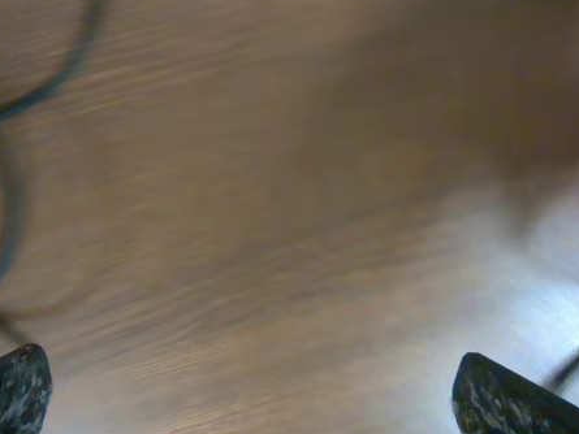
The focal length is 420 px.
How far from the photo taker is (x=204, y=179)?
0.953ft

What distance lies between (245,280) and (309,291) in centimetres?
4.6

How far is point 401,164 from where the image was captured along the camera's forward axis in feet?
1.005

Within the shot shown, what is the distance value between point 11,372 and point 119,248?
0.220 metres

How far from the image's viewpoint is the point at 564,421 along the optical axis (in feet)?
0.225

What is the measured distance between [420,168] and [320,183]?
0.073 meters

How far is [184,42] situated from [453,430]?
339 millimetres

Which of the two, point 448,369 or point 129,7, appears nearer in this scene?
point 129,7

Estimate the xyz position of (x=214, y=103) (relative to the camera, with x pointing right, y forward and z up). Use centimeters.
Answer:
(-5.3, 29.1, 7.9)

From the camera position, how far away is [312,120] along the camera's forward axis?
29.9 cm

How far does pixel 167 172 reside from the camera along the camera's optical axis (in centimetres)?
28.8

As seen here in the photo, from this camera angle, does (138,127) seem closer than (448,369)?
Yes

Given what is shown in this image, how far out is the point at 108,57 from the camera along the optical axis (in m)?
0.282

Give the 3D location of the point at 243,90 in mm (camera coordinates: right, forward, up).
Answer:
(-32, 293, 88)

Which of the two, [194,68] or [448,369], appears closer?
[194,68]

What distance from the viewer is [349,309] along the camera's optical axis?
30.3 centimetres

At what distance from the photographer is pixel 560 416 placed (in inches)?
2.76

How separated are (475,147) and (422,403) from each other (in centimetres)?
18.9

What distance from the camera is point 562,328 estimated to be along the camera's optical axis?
322 mm

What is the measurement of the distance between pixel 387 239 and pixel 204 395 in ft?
0.557

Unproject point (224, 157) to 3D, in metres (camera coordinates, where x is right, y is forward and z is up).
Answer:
(-0.046, 0.292, 0.041)
